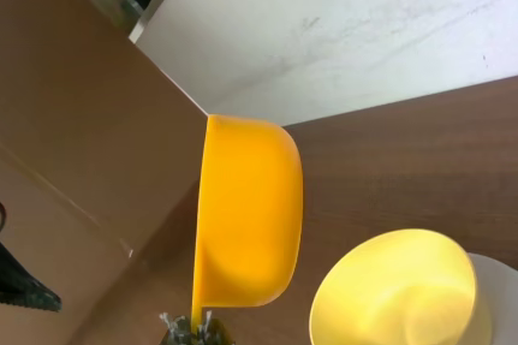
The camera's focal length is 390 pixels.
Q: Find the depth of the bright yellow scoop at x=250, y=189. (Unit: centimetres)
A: 9.6 cm or so.
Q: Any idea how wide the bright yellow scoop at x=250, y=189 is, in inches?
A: Probably around 1.0 in.
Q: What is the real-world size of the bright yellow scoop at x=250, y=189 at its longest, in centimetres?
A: Roughly 5.0 cm.
